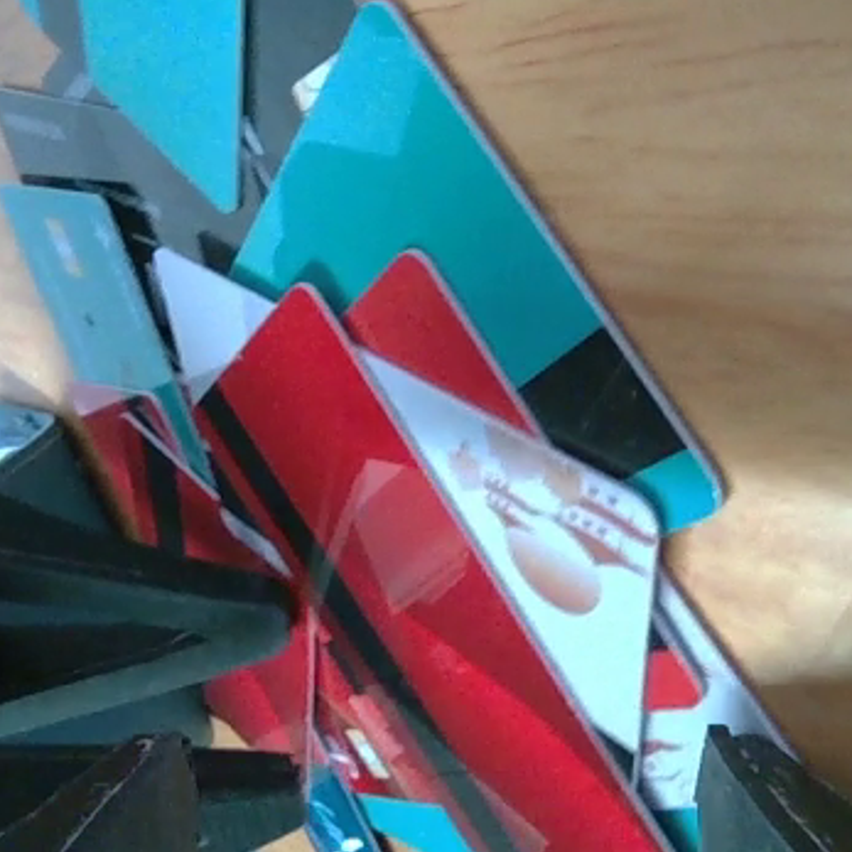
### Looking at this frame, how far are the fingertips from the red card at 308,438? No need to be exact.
I'd put it at 2 in.

